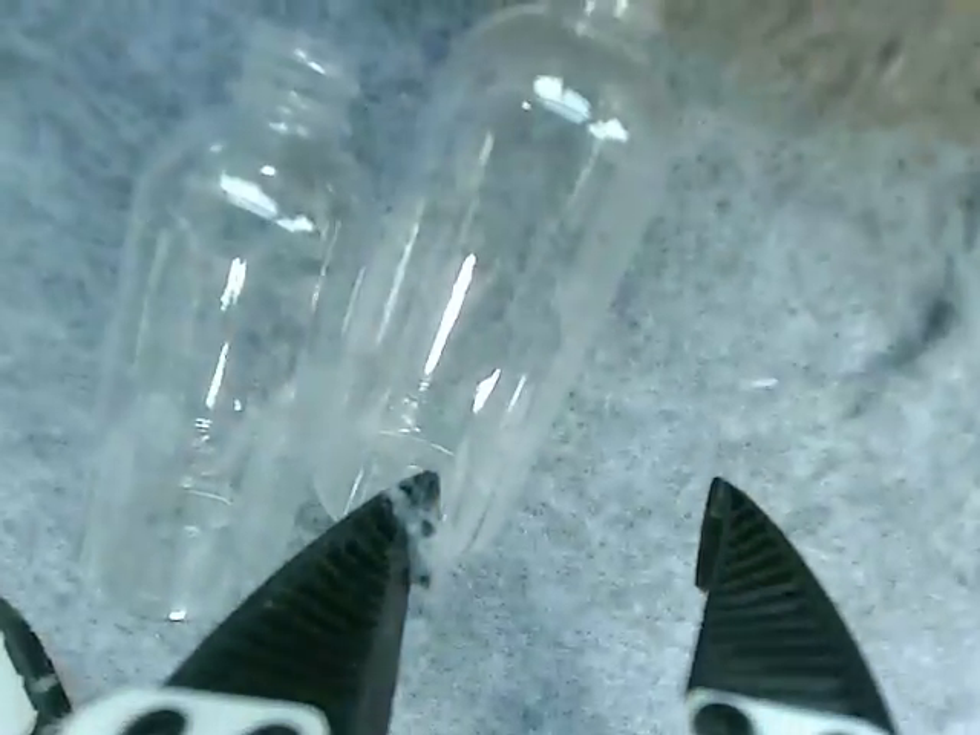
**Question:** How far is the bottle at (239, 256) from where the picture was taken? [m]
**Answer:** About 0.146 meters

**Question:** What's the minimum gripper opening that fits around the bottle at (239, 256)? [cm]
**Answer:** About 4.4 centimeters

